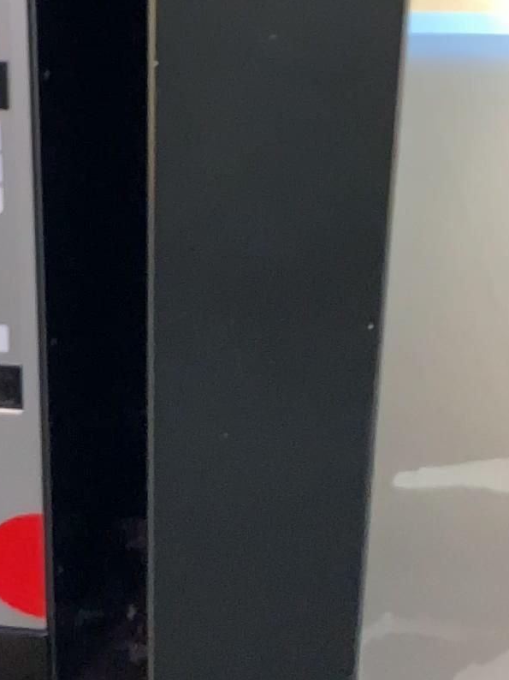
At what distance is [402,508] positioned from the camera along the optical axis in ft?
8.36

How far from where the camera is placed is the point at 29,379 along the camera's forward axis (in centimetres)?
187

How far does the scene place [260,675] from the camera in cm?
170

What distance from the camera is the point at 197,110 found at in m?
1.33

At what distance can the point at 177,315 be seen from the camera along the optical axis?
144cm

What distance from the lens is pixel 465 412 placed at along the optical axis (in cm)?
283

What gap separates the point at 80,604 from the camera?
2.21m

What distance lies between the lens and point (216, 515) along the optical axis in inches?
62.1

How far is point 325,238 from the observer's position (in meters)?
1.41
